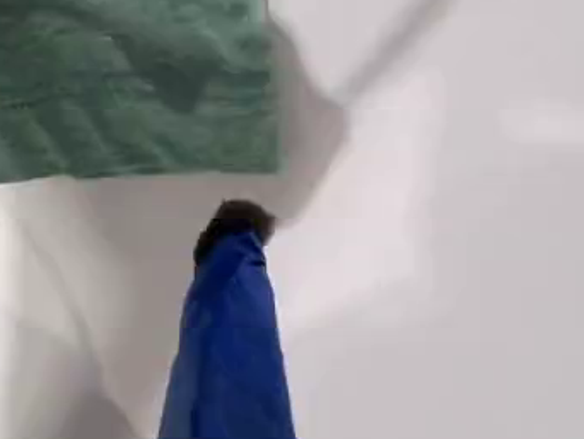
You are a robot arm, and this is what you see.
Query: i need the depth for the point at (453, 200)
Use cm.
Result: 20.8
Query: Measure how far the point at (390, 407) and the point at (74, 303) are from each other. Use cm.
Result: 9.8
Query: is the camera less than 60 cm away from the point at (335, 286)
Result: Yes
